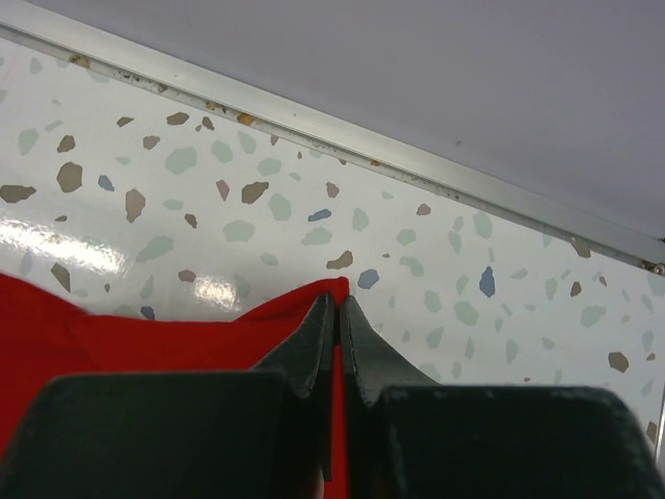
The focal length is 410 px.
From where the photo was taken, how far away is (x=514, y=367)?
0.294 m

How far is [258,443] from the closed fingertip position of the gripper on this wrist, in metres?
0.118

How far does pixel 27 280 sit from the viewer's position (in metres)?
0.238

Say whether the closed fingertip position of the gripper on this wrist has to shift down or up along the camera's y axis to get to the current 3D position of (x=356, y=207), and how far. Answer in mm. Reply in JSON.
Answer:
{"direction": "up", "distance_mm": 51}

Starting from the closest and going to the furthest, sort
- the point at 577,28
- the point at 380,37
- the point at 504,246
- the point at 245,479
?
the point at 245,479 < the point at 577,28 < the point at 380,37 < the point at 504,246

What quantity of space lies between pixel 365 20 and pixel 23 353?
25.9 cm

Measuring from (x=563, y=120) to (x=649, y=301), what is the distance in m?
0.191

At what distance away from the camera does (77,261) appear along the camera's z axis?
24.4cm

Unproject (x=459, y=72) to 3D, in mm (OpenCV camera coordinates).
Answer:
(63, -97, 214)

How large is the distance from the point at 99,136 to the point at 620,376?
0.408 m

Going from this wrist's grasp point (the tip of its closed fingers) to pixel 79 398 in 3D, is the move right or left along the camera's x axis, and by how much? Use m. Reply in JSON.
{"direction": "left", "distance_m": 0.020}

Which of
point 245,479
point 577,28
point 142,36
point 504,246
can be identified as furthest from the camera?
point 504,246

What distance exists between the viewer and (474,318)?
29.1cm

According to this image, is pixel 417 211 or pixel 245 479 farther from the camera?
pixel 417 211

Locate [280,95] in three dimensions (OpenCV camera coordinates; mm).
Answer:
(-42, -111, 281)

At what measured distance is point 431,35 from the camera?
0.638ft

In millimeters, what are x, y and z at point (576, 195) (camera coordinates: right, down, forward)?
(182, -46, 313)

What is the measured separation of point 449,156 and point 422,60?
10.2 centimetres

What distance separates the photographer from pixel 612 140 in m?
0.236

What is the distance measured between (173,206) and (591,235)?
0.320 metres

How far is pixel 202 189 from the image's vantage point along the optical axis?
10.36 inches

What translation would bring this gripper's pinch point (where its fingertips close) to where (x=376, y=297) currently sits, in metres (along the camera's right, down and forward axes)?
(0.026, 0.011, 0.129)

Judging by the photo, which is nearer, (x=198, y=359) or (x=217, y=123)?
(x=198, y=359)

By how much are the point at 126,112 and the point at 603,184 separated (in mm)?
328

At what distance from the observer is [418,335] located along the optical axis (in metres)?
0.282

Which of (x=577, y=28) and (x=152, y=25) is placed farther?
(x=152, y=25)

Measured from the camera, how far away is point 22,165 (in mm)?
243
